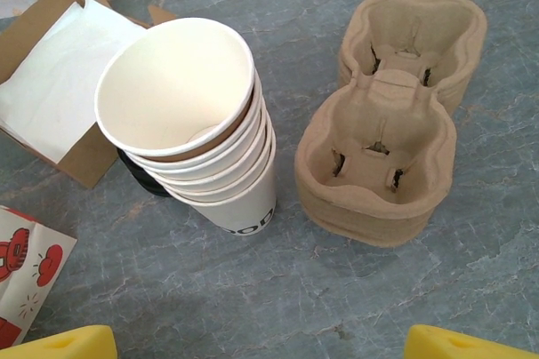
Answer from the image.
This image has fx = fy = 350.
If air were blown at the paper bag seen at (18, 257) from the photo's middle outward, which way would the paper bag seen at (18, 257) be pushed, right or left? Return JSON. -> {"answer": "left"}
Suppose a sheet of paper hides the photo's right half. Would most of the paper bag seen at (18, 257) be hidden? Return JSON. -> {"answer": "no"}
